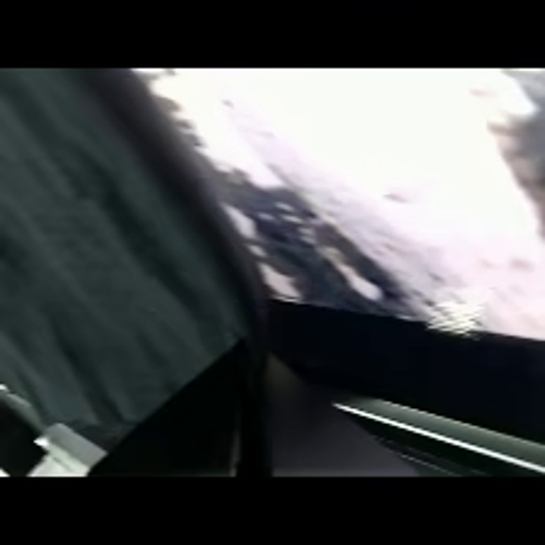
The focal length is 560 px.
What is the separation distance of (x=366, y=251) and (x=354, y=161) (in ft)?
0.081

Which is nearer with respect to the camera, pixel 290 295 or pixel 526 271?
pixel 526 271

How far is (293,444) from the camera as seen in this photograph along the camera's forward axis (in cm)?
10.7

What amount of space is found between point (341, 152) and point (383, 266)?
0.031 meters

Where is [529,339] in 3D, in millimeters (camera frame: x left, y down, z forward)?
(-63, 8, 120)

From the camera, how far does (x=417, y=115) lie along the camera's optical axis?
0.099 metres

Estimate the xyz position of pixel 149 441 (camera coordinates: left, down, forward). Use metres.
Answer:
(0.017, 0.027, 0.106)

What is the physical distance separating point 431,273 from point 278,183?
0.041 metres

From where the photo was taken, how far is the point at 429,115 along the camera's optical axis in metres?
0.098

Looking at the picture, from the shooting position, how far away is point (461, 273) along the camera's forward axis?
0.392 feet

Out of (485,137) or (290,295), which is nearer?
(485,137)

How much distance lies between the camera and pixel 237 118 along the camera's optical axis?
0.410 feet

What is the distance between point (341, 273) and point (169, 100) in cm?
6.0

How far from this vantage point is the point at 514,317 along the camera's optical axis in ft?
0.391

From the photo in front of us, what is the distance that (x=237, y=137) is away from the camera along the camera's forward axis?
129mm

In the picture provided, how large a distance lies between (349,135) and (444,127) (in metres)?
0.019

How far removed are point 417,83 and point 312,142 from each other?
0.027 m

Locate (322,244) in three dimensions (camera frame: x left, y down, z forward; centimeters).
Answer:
(-2.1, -1.4, 13.8)

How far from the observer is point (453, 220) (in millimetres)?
111

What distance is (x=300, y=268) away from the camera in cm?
15.0
